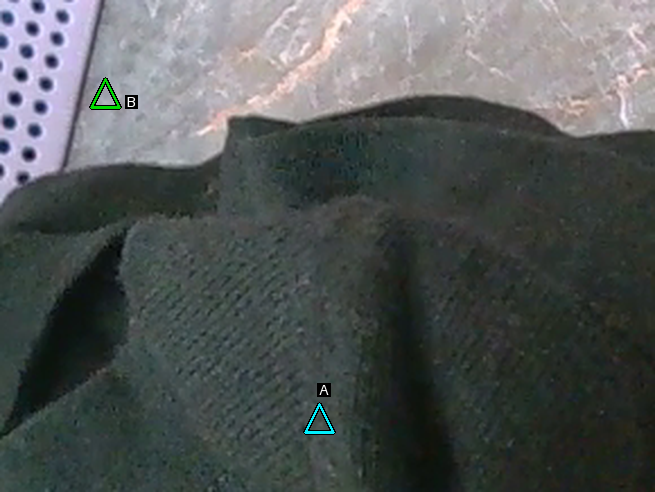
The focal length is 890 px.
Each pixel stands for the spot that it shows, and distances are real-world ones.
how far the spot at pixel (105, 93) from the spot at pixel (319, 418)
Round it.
50 centimeters
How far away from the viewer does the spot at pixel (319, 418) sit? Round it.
7 centimeters
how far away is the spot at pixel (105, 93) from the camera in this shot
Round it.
54 centimeters
